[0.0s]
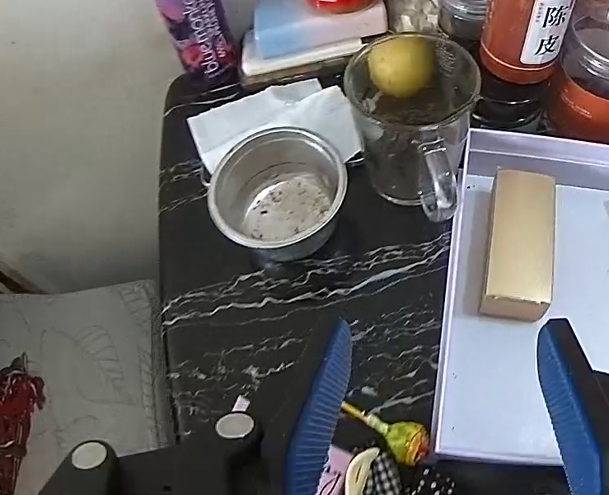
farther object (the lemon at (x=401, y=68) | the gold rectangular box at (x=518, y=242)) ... the lemon
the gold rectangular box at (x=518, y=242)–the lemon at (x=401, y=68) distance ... 7 inches
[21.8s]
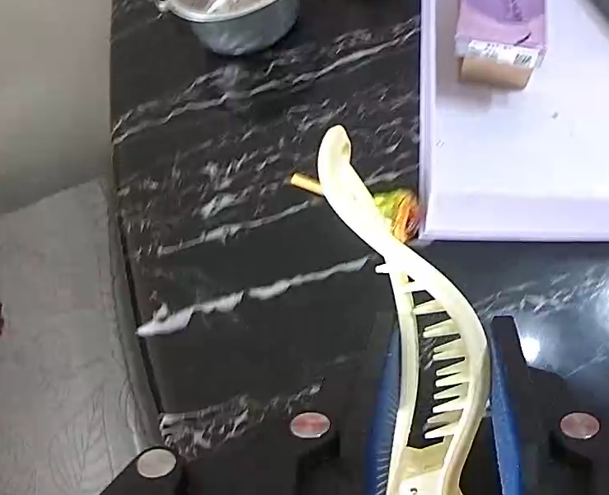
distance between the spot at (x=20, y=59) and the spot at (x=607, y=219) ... 25 inches
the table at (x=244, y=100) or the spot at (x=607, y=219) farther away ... the table at (x=244, y=100)
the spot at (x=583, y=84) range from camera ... 11 inches
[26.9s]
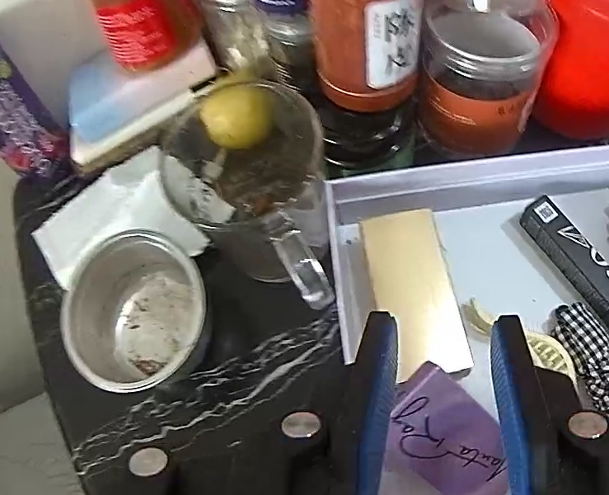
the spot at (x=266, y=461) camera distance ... 3 inches
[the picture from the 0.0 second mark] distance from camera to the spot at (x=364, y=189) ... 16 inches
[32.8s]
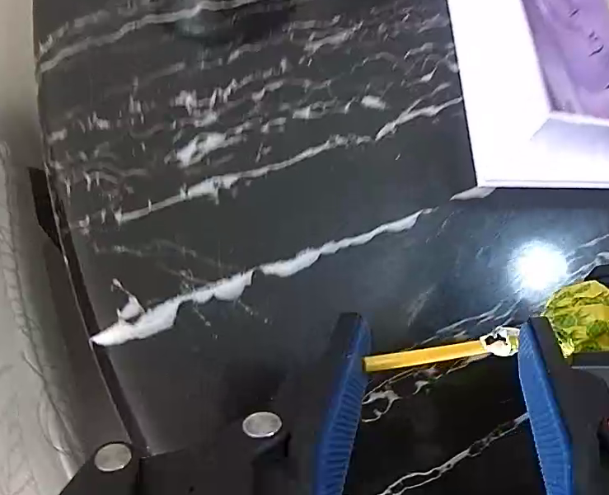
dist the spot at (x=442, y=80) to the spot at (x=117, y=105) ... 6 inches
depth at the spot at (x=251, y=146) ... 8 inches
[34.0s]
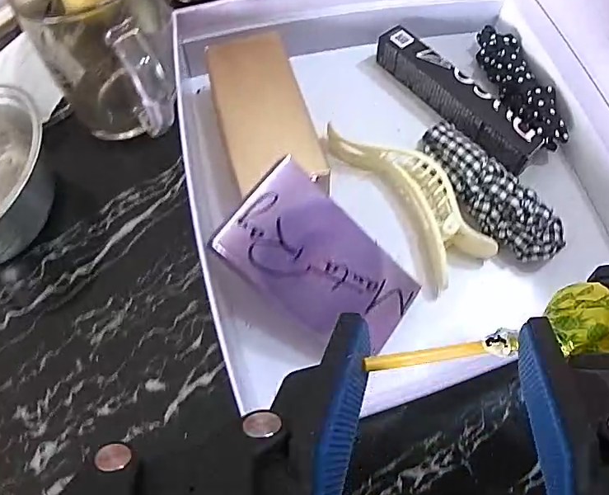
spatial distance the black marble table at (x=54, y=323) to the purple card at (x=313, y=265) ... 6 inches
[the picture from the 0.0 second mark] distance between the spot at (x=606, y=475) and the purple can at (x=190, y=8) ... 17 inches
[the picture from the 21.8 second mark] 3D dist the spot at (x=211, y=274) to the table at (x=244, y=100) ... 5 inches
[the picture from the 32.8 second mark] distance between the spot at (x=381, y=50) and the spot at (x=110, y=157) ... 5 inches
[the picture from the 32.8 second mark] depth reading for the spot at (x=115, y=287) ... 7 inches
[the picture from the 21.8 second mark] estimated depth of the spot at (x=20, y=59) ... 21 inches
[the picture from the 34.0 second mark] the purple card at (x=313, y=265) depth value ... 9 inches
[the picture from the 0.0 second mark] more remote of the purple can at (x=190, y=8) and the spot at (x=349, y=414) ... the purple can at (x=190, y=8)
